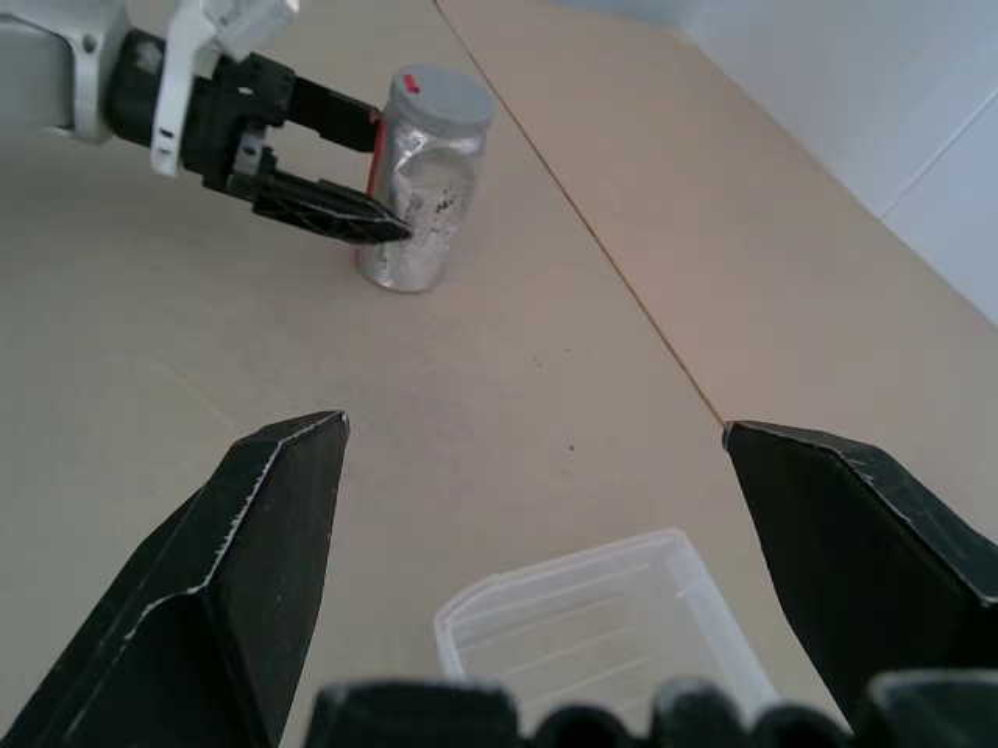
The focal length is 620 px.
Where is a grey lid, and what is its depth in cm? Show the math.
Pixel: (448, 105)
Opposite edges: (393, 82), (490, 121)
Span in pixels = sqrt((490 - 393)**2 + (121 - 82)**2) = 105 px
Physical span ~ 4.7 cm
Distance = focal length * physical span / span in pixels = 620 * 4.7 / 105 = 27.8 cm
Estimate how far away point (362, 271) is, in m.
0.35
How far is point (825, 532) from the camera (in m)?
0.08
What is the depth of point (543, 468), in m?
0.31
